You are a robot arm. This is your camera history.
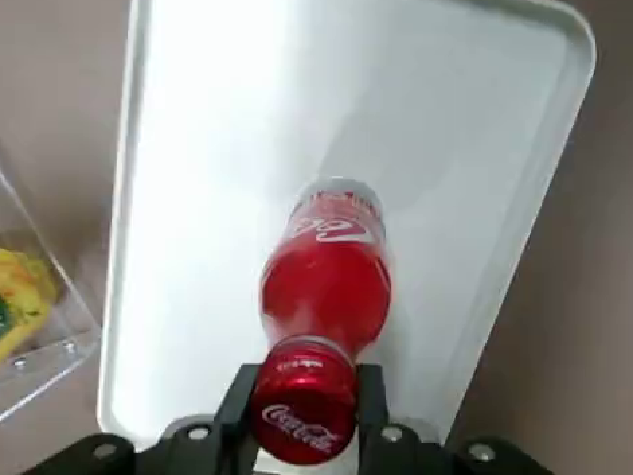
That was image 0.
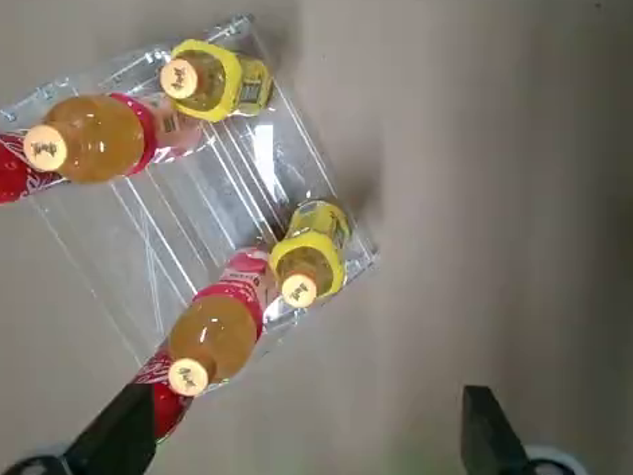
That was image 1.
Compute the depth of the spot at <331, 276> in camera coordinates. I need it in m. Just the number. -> 0.455
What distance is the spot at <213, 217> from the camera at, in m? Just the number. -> 0.640
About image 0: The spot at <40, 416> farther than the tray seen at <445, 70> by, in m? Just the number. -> 0.106
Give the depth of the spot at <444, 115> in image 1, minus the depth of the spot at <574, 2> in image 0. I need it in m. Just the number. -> 0.286
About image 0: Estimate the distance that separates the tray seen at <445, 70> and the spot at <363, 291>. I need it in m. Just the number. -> 0.183
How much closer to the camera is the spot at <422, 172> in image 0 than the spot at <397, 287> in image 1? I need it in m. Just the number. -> 0.306
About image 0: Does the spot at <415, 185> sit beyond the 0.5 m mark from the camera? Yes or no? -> no
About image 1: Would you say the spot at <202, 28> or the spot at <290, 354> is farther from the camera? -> spot at <290, 354>
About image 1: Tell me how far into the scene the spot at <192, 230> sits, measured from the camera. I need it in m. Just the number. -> 0.647
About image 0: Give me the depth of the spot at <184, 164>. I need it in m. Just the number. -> 0.333
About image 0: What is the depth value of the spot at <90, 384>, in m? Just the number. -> 0.402
